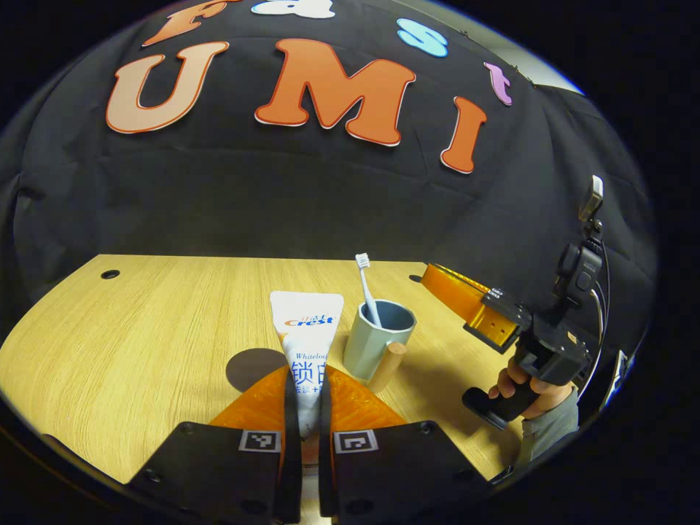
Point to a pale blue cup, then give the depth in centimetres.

<377, 341>, 27.0 centimetres

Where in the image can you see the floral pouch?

This photo doesn't show any floral pouch.

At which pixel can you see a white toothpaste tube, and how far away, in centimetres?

<307, 328>, 13.3 centimetres

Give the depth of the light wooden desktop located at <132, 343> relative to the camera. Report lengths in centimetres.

It's roughly 23.3 centimetres from the lens.

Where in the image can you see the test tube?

There isn't a test tube in this view.

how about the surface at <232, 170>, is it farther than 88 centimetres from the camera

no

